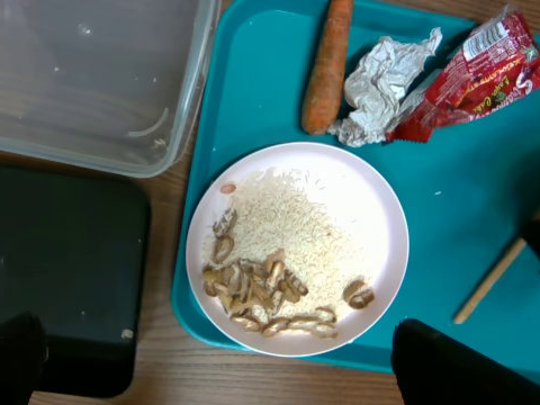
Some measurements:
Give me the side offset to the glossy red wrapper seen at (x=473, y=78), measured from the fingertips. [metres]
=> 0.192 right
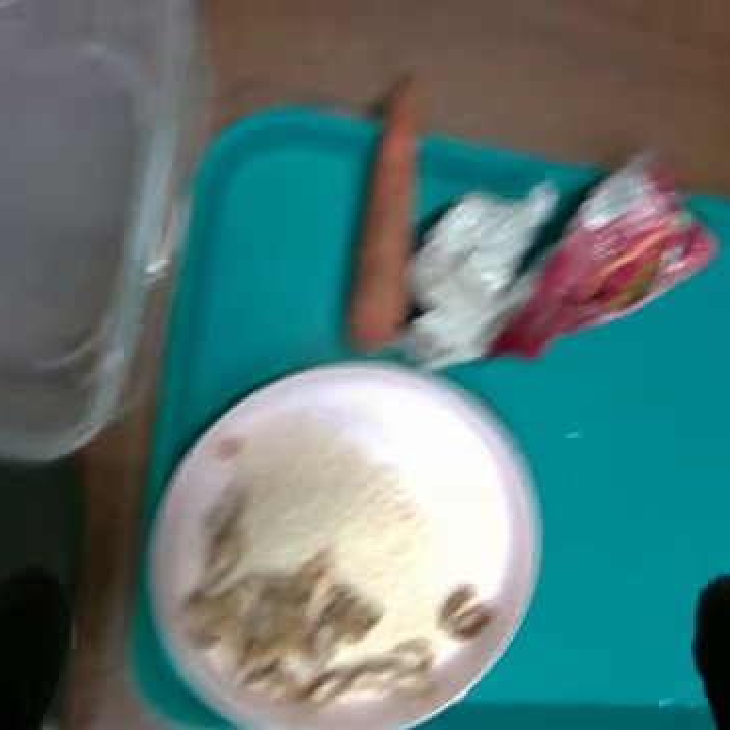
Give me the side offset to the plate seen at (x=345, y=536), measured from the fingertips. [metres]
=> 0.019 left
